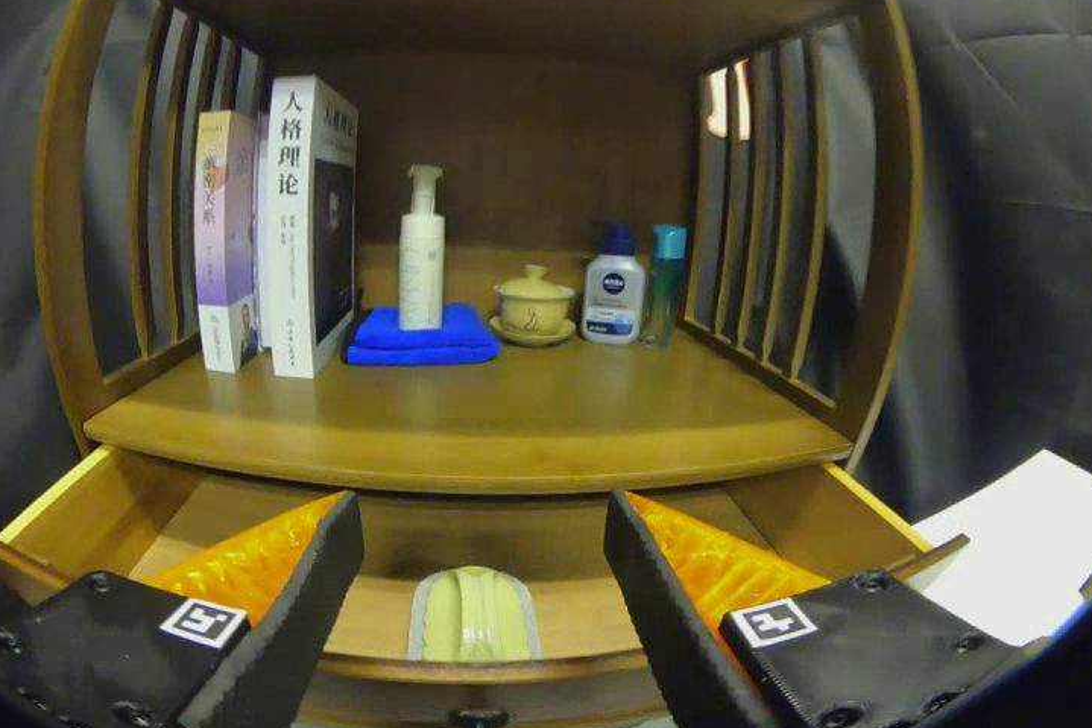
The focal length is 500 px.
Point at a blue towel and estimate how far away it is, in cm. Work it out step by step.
Location: (392, 347)
Opposite edges: (355, 338), (491, 332)
Apparent size = sqrt((491 - 355)^2 + (338 - 332)^2) = 136 px
Real size: about 12.2 cm
Depth = focal length * real size / apparent size = 500 * 12.2 / 136 = 44.9 cm
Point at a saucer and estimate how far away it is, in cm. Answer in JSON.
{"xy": [514, 335], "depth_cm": 48.6}
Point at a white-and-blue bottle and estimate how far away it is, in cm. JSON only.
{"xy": [614, 274], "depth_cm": 49.6}
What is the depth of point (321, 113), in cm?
35.1
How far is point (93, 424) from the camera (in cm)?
24.3
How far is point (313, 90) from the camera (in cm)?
32.7
